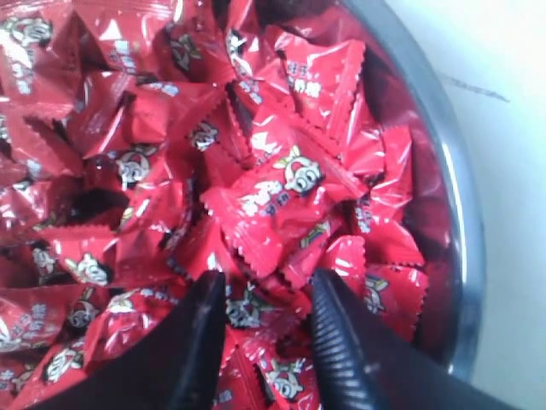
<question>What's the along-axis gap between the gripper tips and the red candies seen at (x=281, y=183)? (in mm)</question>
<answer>16</answer>
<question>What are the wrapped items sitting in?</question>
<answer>A round metal bowl or tray</answer>
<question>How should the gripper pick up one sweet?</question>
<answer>Pinch it gently by its middle</answer>
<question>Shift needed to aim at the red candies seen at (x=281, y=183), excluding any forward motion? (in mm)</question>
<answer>right by 4, up by 29</answer>
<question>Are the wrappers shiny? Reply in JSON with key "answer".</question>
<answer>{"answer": "yes"}</answer>
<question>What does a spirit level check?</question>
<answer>Whether a surface is level or plumb</answer>
